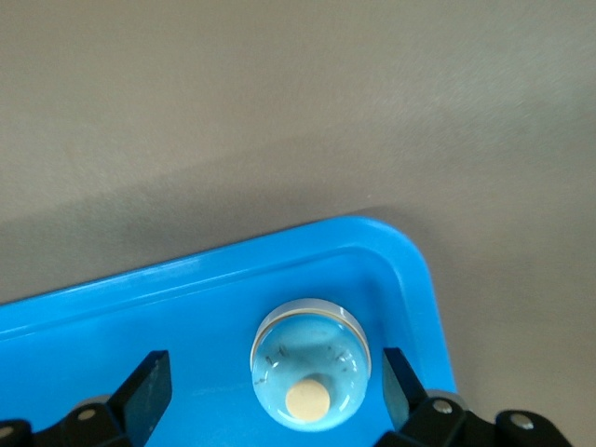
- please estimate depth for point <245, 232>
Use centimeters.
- 20 cm
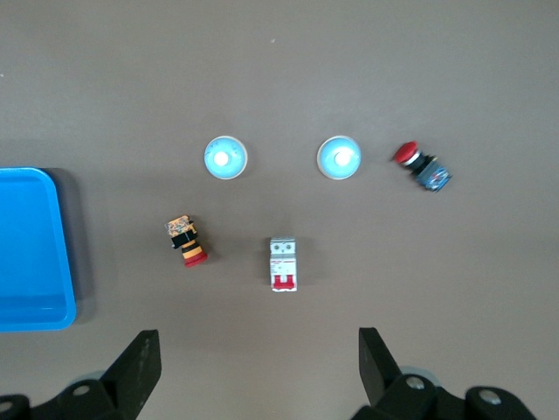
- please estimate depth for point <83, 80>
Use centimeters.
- 50 cm
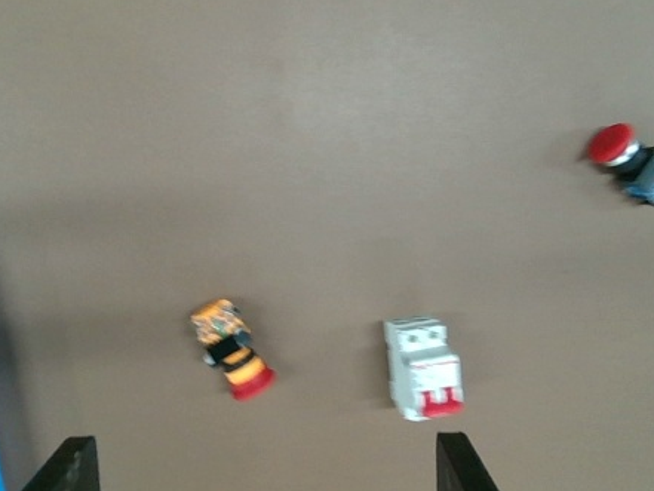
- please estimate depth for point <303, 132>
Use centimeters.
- 46 cm
